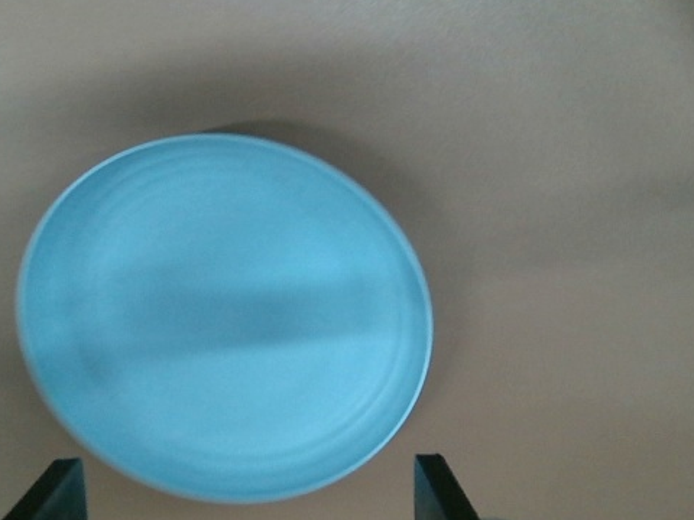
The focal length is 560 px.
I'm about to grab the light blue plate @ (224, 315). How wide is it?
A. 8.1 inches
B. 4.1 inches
A.
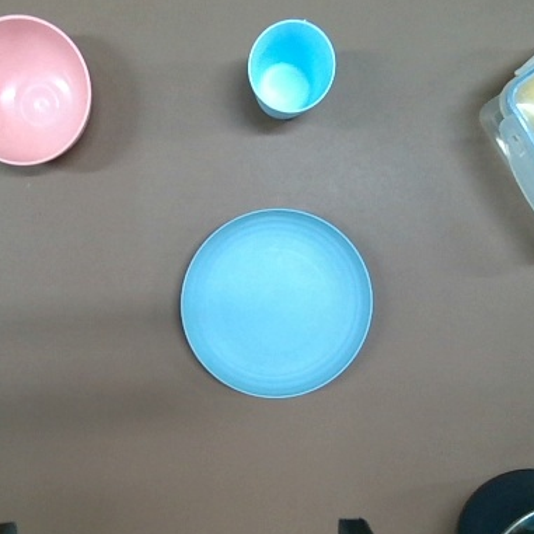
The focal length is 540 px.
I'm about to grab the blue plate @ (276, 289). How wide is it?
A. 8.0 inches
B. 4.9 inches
A.
